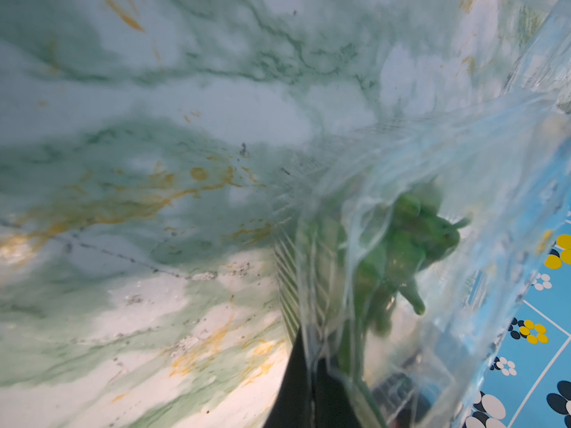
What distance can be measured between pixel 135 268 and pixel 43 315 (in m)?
0.025

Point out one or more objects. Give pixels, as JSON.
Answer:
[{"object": "clear container", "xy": [471, 178]}]

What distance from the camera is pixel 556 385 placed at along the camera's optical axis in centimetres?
47.5

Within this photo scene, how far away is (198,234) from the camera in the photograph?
94mm

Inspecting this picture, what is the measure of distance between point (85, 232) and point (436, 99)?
179 mm

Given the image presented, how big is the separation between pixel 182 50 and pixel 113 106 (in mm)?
23

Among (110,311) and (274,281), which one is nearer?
(110,311)

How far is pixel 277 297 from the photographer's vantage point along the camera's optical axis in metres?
0.139

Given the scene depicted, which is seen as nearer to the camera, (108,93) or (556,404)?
(108,93)

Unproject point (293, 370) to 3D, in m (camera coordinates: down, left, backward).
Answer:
(0.043, -0.003, -0.072)

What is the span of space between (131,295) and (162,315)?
0.054 ft

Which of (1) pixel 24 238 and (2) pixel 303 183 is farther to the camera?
(2) pixel 303 183

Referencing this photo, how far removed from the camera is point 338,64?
9.3 centimetres

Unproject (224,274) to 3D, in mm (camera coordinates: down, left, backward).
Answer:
(25, 26, -110)

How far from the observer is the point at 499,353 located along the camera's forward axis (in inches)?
21.77

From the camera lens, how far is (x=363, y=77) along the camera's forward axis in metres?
0.102

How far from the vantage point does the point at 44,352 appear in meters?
0.085

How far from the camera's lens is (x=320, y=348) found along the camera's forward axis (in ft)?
0.263
